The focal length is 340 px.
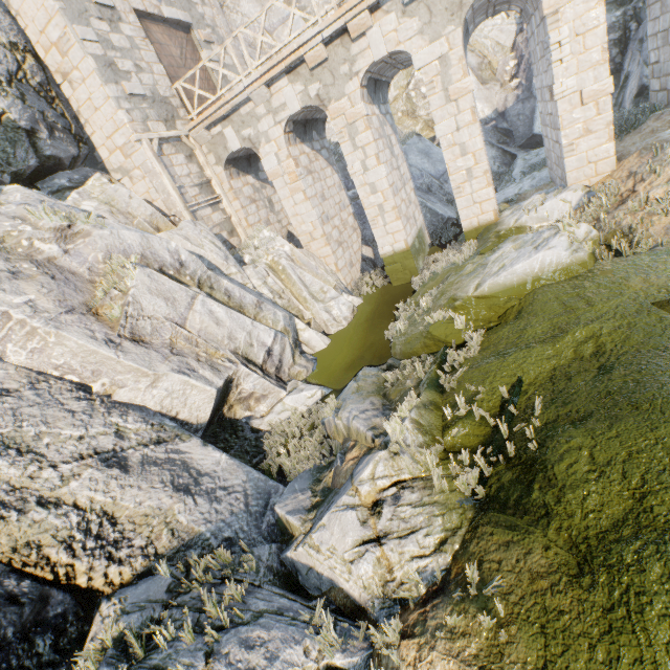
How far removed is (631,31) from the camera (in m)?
15.0

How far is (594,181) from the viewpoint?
9500mm

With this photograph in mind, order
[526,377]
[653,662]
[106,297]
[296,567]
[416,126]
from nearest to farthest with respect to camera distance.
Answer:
[653,662]
[296,567]
[526,377]
[106,297]
[416,126]

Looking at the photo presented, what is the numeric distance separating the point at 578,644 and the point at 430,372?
13.3 ft

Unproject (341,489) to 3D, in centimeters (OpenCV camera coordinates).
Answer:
(11, 249, 540)

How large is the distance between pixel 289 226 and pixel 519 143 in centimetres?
1434

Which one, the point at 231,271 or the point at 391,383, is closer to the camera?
the point at 391,383

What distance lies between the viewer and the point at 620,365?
15.2 ft

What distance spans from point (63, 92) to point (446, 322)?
14082 mm

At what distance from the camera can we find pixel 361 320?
1202 centimetres

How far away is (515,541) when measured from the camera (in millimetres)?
3637

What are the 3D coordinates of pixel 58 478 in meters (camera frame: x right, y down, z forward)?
(-4.33, 2.25, 5.24)

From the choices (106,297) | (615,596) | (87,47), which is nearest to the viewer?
(615,596)

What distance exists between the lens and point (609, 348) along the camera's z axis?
16.4 ft

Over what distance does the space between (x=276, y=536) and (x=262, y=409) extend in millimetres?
3332

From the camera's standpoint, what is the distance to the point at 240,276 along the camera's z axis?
36.7 ft

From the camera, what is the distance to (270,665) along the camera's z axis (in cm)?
347

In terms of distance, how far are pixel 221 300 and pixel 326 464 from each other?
5360 mm

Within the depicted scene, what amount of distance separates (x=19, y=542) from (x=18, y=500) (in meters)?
0.60

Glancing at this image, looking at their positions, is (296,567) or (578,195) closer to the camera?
(296,567)

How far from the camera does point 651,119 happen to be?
10.1 metres

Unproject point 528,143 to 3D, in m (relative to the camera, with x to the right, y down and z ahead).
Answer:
(10.97, -10.85, 19.03)
